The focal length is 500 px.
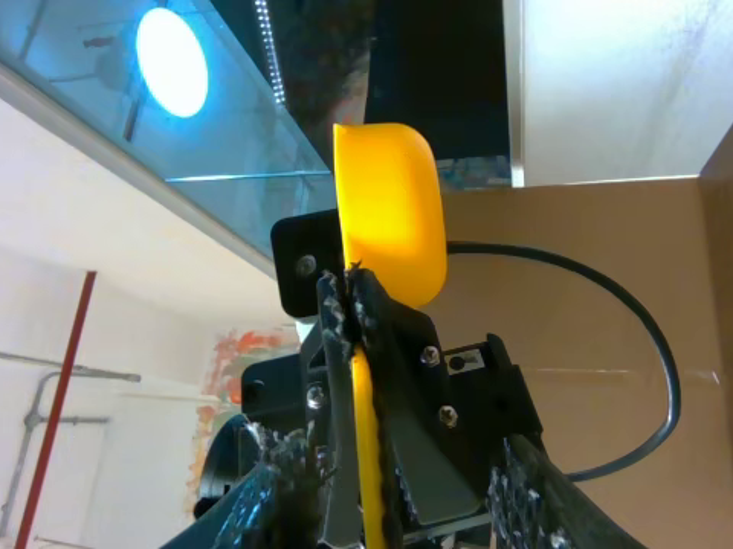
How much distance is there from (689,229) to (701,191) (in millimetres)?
78

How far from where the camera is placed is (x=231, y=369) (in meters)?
2.488

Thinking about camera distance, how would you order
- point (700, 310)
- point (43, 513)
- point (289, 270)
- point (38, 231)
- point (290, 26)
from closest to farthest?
point (289, 270), point (290, 26), point (700, 310), point (38, 231), point (43, 513)

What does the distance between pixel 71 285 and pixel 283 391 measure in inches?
80.52

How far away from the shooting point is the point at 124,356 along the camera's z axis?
2.163 m

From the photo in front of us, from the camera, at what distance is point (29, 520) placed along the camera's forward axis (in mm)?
1927

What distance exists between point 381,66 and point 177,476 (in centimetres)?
199.4

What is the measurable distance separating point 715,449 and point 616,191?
1.751 ft

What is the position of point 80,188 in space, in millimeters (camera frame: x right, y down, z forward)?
(-690, -209, 1260)

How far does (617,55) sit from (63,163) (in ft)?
3.727

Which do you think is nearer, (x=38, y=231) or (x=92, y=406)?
(x=38, y=231)

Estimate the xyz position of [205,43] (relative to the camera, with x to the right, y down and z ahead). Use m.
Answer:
(-0.272, -0.394, 0.865)

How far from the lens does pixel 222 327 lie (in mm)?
2570

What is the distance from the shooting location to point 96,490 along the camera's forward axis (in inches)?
86.91

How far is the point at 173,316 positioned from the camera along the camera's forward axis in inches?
92.93

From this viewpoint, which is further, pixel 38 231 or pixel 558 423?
pixel 38 231

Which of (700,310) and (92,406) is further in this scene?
(92,406)

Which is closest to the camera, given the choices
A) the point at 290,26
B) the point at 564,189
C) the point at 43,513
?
the point at 290,26

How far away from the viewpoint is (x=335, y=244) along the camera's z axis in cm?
20.8

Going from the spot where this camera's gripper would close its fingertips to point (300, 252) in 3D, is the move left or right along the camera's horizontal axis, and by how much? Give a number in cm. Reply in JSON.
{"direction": "left", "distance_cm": 3.5}

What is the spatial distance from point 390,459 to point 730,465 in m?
0.956

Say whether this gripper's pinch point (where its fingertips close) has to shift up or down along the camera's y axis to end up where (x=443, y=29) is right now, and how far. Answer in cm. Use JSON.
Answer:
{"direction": "up", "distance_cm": 40.2}

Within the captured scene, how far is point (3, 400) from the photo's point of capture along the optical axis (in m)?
1.792

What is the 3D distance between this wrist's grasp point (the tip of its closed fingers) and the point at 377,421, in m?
0.020

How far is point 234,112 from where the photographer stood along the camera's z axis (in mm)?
1026

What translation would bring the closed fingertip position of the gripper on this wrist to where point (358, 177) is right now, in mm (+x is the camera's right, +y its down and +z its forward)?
(-11, -65, 61)

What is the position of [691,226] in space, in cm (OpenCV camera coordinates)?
(65.4, -9.7, 93.8)
